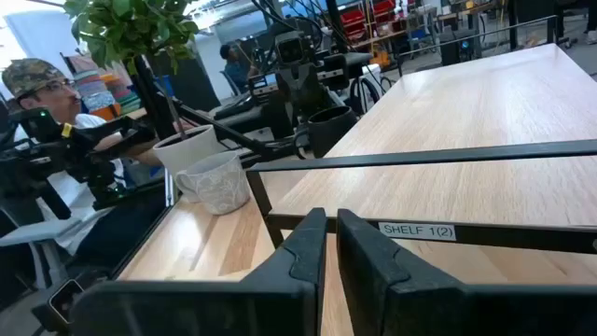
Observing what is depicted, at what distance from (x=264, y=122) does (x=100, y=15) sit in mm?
930

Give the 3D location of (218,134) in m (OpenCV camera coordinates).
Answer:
(-0.224, -0.102, 0.841)

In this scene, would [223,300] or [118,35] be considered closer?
[223,300]

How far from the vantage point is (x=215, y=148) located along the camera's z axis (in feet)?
2.36

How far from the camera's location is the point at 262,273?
0.06 meters

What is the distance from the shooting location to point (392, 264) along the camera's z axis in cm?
6.6

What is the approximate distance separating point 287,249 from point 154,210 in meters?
0.87

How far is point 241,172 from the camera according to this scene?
61.6 centimetres

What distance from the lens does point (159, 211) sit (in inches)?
31.73

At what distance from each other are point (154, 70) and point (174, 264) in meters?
0.46

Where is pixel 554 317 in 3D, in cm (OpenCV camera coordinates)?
(3.0, 1.7, 3.5)

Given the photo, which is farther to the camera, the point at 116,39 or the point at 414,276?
the point at 116,39

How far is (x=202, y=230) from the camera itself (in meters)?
0.57

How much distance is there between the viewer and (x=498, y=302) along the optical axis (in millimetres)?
35

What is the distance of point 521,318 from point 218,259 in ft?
1.52

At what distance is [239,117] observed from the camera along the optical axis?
4.886 feet

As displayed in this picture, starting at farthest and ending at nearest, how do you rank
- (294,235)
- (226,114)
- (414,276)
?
(226,114)
(294,235)
(414,276)

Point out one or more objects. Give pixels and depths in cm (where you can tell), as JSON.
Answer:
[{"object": "grey mug", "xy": [219, 182], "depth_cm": 58.0}, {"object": "person", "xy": [42, 85]}]
